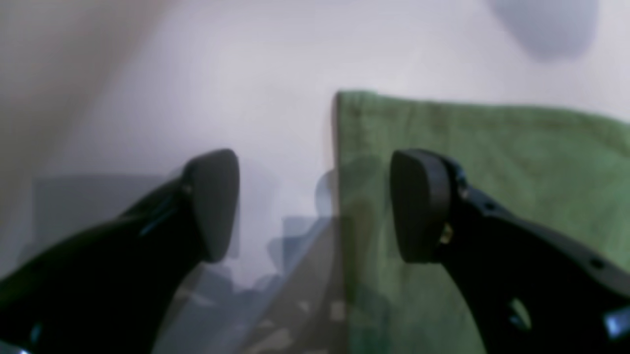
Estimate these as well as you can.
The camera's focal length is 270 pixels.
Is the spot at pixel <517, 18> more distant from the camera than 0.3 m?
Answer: Nope.
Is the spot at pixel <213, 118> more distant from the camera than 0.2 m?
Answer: Nope.
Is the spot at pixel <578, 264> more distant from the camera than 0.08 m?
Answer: Nope.
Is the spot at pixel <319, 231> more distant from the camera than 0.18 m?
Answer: Nope.
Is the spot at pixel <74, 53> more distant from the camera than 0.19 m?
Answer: Nope.
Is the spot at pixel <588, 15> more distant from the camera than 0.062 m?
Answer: Yep.
